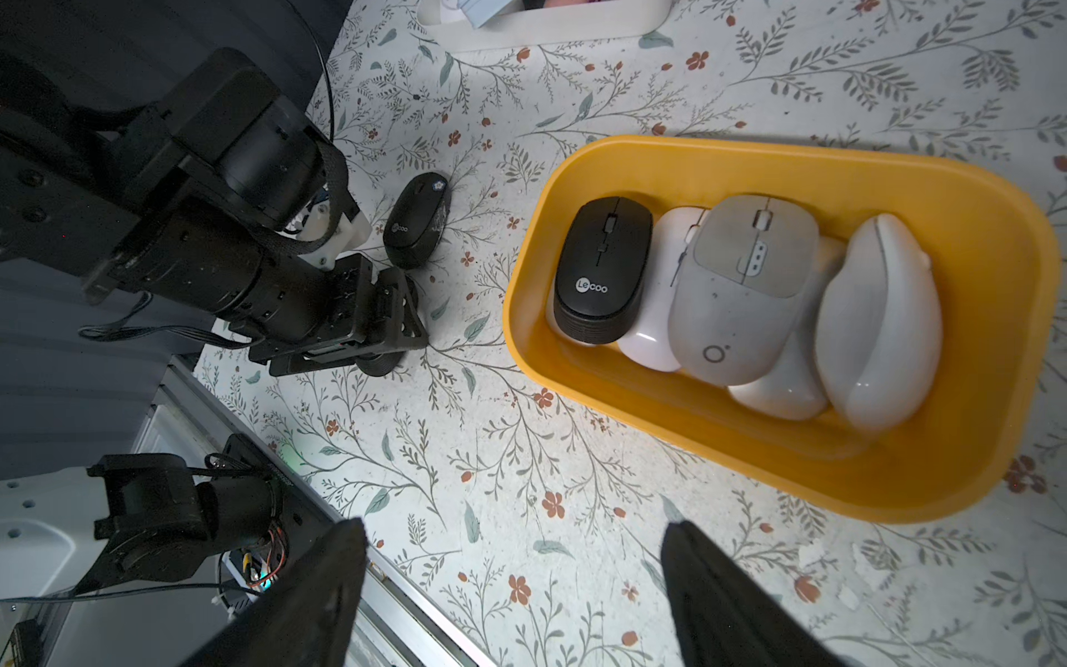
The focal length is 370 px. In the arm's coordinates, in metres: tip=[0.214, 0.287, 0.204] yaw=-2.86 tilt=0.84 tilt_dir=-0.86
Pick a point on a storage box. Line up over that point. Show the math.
Storage box: pixel (636, 149)
Where the gripper would land: (633, 478)
Gap right in the picture ~ 0.025 m
Gap up in the picture ~ 0.199 m
Picture right, in the arm's axes = (cos(yaw), sin(yaw)) = (cos(-2.86), sin(-2.86)) = (-0.961, -0.278)
Picture up, in the arm's axes = (-sin(yaw), cos(yaw)) = (0.278, -0.961)
Move = gap right * picture right + gap up * picture up = 0.025 * (-0.961, -0.278) + 0.199 * (0.278, -0.961) = (0.031, -0.198) m
Goal = tip + move = (0.214, 0.287) + (0.031, -0.198) = (0.245, 0.089) m
Length of the move = sqrt(0.031**2 + (-0.198)**2) = 0.200 m
Lined up before moving (within 0.02 m)? 0.200 >= 0.02, so no
